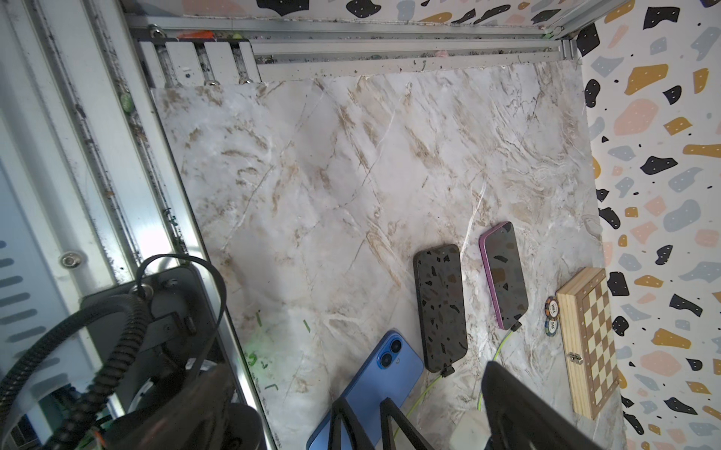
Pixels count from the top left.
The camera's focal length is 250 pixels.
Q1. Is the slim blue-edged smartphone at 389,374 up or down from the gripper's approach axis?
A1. Down.

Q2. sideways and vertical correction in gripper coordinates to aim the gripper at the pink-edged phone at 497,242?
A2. 8.0 inches right and 3.4 inches down.

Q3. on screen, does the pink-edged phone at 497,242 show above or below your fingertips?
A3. Above.

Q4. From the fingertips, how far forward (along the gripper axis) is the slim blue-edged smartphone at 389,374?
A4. 4.8 inches.

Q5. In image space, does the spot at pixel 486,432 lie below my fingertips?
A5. Yes.

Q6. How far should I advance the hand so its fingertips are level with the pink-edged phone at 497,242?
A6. 10.1 inches.

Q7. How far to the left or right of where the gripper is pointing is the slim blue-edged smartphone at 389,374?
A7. 1.5 inches right.

